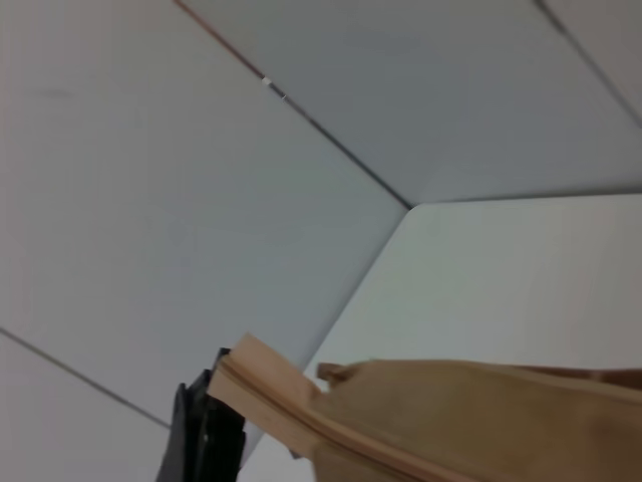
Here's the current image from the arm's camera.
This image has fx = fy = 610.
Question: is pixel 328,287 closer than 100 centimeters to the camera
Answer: Yes

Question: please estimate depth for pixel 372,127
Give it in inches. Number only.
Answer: 27.4

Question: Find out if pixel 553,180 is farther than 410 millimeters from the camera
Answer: Yes

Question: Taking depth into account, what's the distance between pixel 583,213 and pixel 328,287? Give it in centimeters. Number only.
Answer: 35.2

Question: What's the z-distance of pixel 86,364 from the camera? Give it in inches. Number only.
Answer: 27.1

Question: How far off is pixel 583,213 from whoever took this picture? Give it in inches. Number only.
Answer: 21.6

